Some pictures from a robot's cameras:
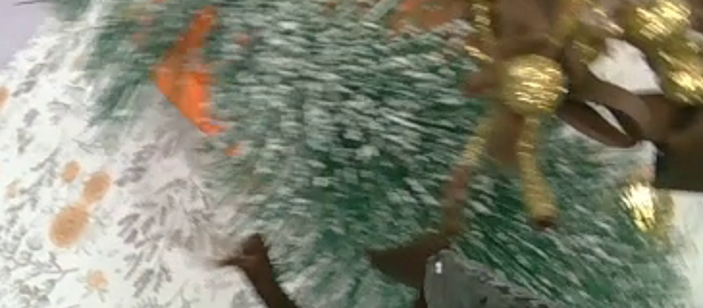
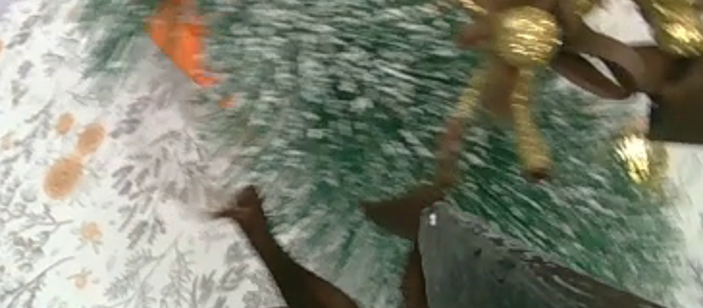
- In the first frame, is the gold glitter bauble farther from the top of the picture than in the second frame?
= yes
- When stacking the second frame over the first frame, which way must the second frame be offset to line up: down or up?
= down
